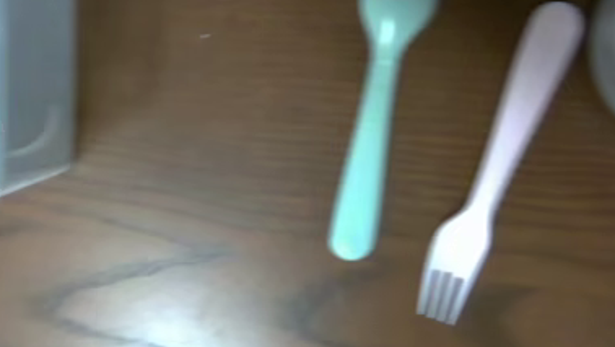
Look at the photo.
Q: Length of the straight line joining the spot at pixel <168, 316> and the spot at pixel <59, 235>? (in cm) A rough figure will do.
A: 7
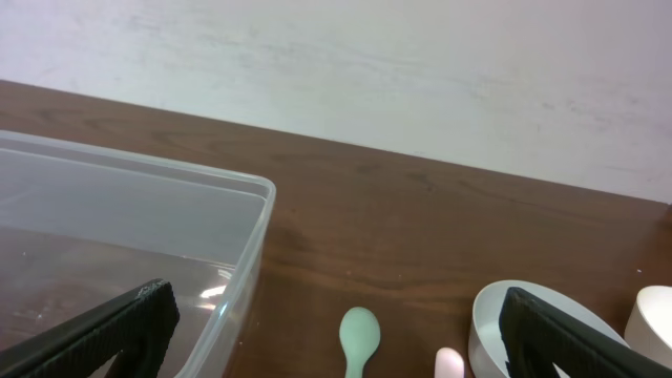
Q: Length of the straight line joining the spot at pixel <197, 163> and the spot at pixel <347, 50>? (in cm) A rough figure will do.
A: 28
